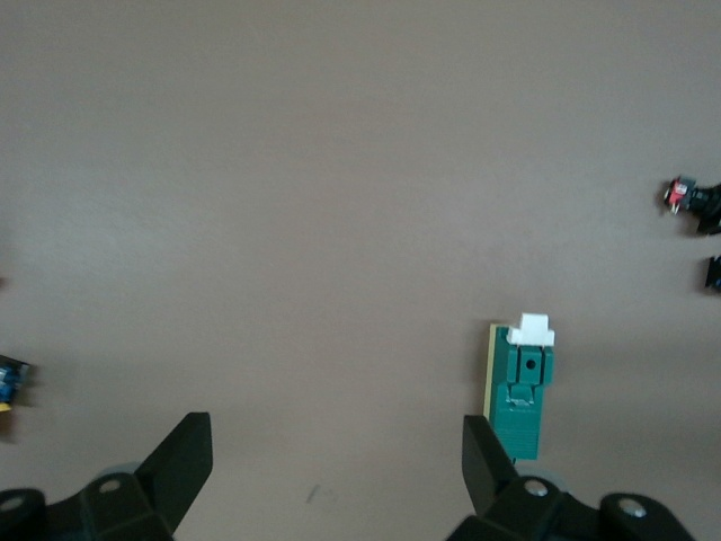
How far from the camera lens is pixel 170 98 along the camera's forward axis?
41.3 cm

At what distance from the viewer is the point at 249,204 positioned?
415 millimetres

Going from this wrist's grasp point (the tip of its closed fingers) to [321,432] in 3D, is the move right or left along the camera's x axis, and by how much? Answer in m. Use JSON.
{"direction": "left", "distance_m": 0.030}

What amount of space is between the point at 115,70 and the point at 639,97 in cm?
51.8

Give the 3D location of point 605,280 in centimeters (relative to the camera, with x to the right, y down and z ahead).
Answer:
(24.2, 0.5, 43.5)

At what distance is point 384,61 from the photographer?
16.78 inches

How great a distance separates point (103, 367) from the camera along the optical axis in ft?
1.320

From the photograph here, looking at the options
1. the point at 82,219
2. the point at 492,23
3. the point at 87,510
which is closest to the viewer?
the point at 87,510

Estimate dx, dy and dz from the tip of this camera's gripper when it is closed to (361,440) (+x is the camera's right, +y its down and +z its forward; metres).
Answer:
(0.007, 0.095, 0.251)

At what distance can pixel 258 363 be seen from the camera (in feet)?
1.350

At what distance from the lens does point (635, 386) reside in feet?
1.425

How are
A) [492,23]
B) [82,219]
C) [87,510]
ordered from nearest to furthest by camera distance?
[87,510], [82,219], [492,23]

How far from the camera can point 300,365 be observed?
1.359 ft

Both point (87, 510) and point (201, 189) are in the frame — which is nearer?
point (87, 510)

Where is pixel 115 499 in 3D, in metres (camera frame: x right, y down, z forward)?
(-0.058, 0.052, 0.101)

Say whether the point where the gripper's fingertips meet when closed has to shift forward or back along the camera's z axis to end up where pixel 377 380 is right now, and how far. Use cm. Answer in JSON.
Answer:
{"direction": "forward", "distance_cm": 25.4}

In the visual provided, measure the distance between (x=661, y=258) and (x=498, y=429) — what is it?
0.244m

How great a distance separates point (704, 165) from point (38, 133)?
2.150 feet

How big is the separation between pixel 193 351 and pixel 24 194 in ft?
0.701

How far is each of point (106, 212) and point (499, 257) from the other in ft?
1.239

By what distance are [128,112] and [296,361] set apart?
0.933 ft

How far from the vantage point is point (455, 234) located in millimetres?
427

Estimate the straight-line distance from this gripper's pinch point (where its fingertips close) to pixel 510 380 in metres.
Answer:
0.256

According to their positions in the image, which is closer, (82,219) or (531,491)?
(531,491)

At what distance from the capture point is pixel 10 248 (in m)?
0.400

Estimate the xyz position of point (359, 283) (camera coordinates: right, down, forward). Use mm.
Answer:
(-4, 8, 419)

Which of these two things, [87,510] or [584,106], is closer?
[87,510]
